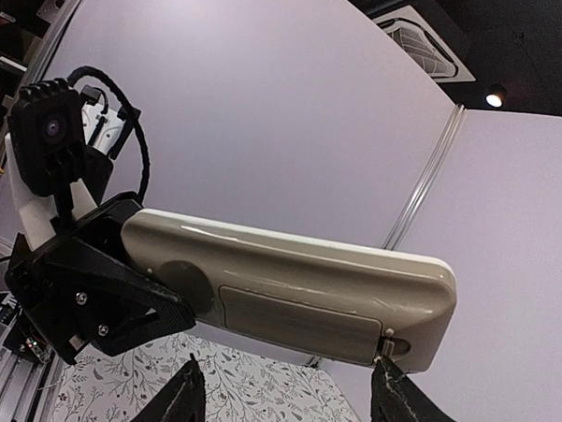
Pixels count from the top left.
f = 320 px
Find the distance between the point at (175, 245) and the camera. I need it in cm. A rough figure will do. 11 cm
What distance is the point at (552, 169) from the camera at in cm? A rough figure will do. 56 cm
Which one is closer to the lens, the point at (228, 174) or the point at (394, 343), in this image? The point at (394, 343)
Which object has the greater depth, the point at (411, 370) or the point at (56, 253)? The point at (56, 253)
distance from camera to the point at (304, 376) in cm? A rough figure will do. 82 cm
